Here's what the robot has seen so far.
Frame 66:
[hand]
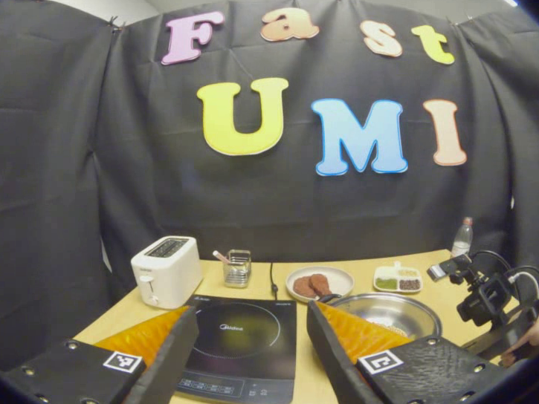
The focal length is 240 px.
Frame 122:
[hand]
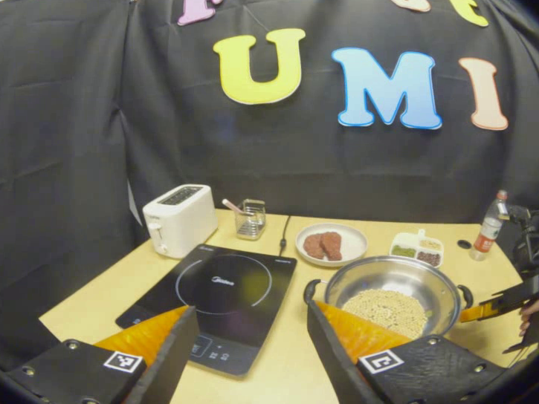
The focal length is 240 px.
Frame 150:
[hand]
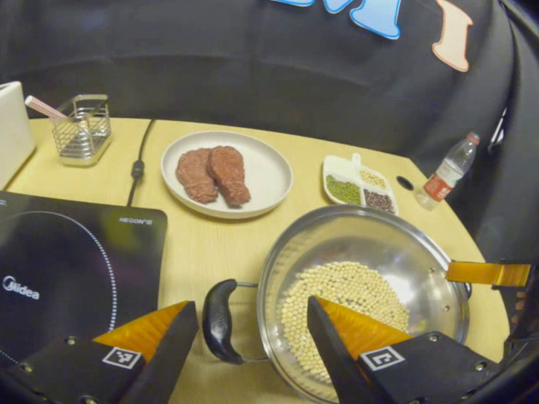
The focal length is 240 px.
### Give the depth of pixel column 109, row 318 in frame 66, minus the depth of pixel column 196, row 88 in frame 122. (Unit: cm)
-34 centimetres

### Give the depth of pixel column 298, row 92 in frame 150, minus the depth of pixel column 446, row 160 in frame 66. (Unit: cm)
-28 centimetres

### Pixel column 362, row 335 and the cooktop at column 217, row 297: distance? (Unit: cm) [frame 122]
38 centimetres

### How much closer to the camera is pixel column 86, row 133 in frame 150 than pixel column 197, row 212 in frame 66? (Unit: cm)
60 centimetres

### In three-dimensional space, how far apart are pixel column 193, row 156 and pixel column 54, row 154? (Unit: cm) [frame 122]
59 centimetres

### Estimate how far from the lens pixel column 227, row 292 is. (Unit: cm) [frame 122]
44 centimetres

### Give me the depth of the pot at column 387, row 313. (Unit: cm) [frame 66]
46 centimetres

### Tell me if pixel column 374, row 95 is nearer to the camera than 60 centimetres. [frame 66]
nope

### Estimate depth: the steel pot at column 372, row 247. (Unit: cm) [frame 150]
29 centimetres

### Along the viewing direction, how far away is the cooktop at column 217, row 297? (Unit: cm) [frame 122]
42 centimetres

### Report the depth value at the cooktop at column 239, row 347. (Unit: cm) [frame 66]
37 centimetres

